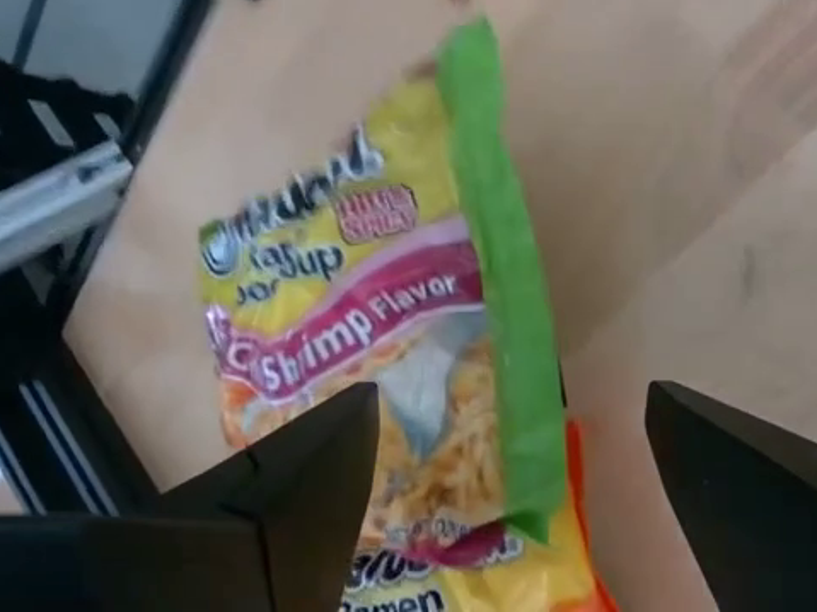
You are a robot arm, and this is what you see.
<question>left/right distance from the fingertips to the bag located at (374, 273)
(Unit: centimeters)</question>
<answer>3.0 cm left</answer>
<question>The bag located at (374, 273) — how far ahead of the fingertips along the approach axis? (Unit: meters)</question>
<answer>0.027 m</answer>
